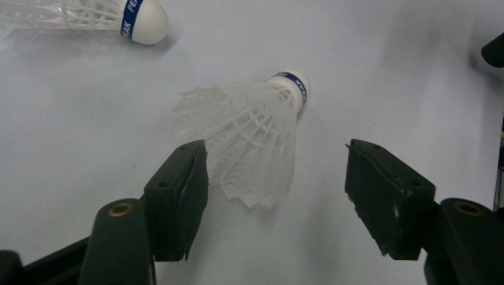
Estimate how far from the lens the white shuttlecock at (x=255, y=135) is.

0.154 metres

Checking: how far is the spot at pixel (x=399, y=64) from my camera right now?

0.211 metres

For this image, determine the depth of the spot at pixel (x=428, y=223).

0.070 metres

